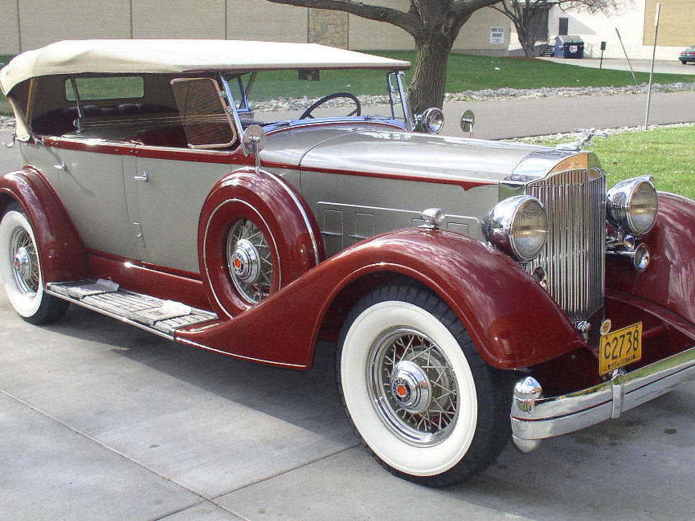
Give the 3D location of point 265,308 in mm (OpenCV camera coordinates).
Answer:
(-355, 209, 3574)

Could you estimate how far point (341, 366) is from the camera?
3318mm

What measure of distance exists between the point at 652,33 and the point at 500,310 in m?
49.6

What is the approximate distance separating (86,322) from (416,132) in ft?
7.88

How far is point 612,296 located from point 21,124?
3.85 metres

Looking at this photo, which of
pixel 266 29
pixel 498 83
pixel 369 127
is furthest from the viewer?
pixel 266 29

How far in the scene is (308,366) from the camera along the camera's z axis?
344 centimetres

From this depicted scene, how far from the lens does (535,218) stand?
10.2ft

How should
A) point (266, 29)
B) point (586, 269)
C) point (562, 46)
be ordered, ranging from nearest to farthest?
point (586, 269) < point (266, 29) < point (562, 46)

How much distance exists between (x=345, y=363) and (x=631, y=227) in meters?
1.44

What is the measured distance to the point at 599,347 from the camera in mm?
2985

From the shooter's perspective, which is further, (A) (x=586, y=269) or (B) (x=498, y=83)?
(B) (x=498, y=83)

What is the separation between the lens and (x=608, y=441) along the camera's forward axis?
138 inches

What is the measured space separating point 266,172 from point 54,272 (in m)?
1.84

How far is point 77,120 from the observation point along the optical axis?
532 cm

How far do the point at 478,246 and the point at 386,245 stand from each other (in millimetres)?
348

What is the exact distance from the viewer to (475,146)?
366cm

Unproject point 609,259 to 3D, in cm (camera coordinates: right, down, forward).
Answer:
(124, 0, 385)

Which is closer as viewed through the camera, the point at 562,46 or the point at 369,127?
the point at 369,127

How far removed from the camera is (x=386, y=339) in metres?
3.22

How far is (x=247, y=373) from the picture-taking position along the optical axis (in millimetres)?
4364

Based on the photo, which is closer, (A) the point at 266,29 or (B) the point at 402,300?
(B) the point at 402,300

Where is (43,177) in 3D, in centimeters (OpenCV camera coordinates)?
(-192, -52, 524)
